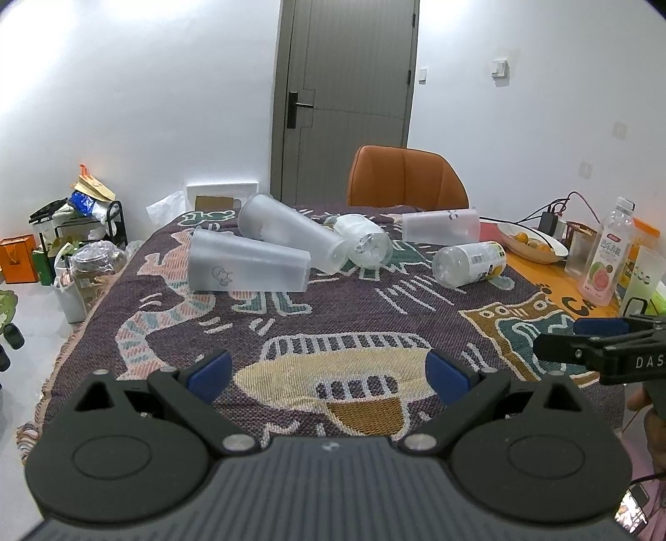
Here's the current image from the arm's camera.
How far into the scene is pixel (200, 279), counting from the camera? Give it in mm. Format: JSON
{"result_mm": 344}
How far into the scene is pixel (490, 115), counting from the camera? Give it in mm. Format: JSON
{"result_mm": 1098}
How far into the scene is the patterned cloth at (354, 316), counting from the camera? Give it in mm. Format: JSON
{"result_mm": 365}
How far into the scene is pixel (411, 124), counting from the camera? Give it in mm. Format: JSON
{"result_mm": 1780}
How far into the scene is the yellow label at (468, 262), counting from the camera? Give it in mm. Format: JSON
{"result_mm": 409}
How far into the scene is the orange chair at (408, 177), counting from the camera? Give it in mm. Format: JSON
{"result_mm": 1029}
